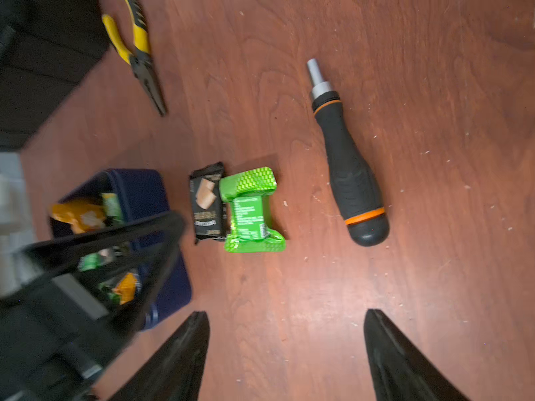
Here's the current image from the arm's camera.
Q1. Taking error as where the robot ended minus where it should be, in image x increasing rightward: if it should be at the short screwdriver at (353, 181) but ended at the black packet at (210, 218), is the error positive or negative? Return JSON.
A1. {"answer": "negative"}

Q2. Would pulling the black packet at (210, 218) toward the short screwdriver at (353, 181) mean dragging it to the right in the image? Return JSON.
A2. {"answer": "yes"}

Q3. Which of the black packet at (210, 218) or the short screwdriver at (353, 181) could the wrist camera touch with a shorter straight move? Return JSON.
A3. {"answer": "the short screwdriver"}

